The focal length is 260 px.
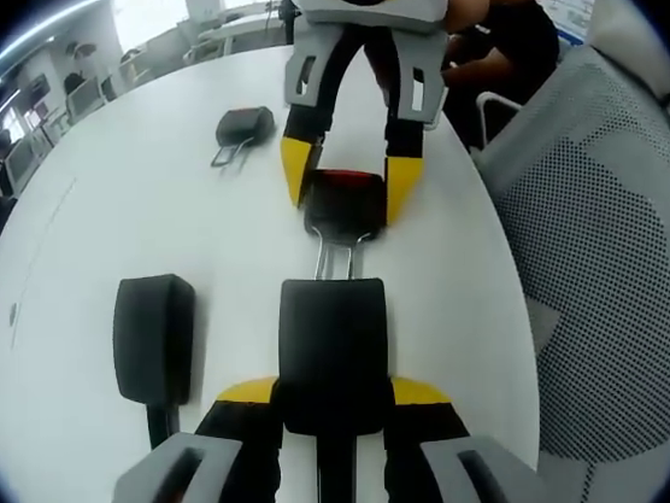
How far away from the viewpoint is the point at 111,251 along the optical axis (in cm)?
15.9

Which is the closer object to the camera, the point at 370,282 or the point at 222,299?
the point at 370,282

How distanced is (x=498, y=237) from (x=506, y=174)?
7.8 cm

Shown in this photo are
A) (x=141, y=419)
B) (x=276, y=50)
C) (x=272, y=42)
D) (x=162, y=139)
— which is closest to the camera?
(x=141, y=419)

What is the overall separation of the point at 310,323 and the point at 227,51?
95.88 inches

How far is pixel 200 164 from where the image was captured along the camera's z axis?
20.9 cm

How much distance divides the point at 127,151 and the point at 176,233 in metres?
0.223

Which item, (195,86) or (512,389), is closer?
(512,389)

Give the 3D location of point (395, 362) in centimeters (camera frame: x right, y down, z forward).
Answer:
(3.2, 5.8, 12.3)

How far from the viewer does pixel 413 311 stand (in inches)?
5.42

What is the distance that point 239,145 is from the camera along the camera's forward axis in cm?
21.6

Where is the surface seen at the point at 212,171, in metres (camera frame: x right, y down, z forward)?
(-0.109, -0.072, 0.202)

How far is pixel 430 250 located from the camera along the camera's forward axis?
159 mm

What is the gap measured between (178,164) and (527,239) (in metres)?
0.340

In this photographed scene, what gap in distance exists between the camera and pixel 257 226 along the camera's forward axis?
0.556ft

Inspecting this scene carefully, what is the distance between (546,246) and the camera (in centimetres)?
16.2

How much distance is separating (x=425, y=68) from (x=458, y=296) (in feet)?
0.457

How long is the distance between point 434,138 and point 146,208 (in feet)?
0.940

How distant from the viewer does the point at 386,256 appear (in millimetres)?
157

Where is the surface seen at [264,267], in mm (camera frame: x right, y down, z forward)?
(-43, 10, 153)

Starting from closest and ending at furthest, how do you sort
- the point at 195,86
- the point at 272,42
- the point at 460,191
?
the point at 460,191, the point at 195,86, the point at 272,42

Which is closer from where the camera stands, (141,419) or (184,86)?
(141,419)

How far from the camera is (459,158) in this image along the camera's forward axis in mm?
212
